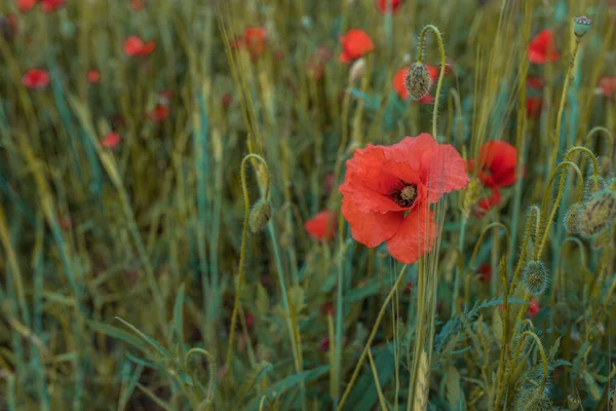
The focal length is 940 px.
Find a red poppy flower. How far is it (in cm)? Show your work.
Pixel: (399, 193)
Edges: (360, 241), (439, 144)
Apparent size = sqrt((439 - 360)^2 + (241 - 144)^2) = 125 px
Real size ≈ 6.7 cm
Depth = focal length * real size / apparent size = 940 * 6.7 / 125 = 50.4 cm
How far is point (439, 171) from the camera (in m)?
0.47
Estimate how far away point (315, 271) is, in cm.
66.4
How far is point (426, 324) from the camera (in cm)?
46.3
